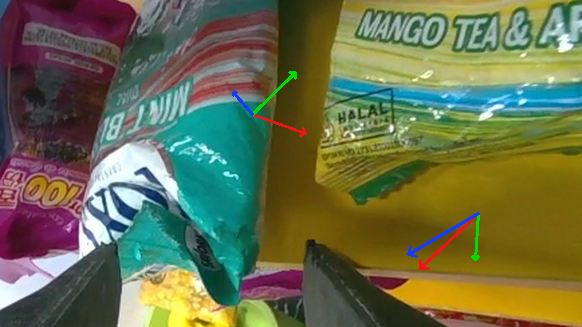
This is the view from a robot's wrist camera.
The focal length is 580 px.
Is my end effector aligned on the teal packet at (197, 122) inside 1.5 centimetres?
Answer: no
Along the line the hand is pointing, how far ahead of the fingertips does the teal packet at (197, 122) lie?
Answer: That'd be 1.9 centimetres.
